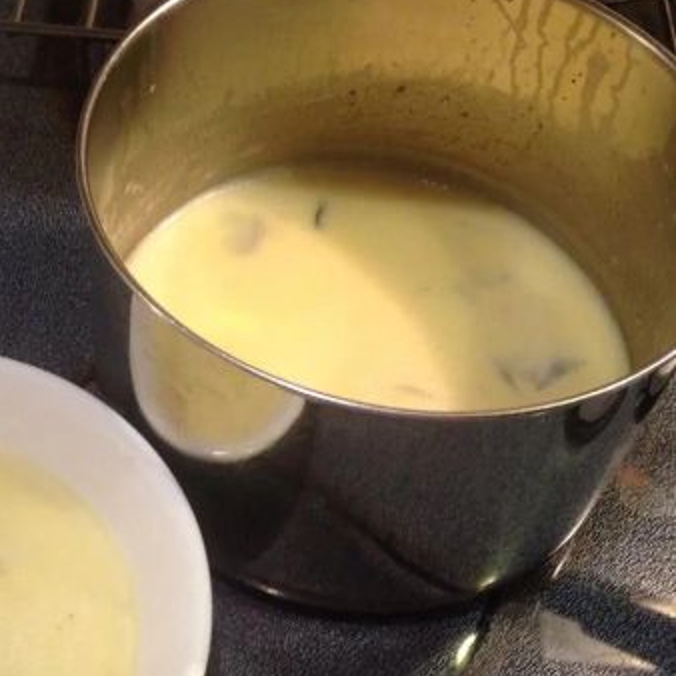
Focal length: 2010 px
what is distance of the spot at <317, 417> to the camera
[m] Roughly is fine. Roughly 0.55 m.
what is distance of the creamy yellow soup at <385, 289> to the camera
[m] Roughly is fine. Roughly 0.69 m.
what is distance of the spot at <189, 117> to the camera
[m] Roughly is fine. Roughly 0.69 m.
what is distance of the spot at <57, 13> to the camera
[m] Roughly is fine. Roughly 0.82 m.
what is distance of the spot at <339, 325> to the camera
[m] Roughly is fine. Roughly 0.68 m.
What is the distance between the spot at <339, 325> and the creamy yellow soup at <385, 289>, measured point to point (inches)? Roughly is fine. Roughly 1 in.
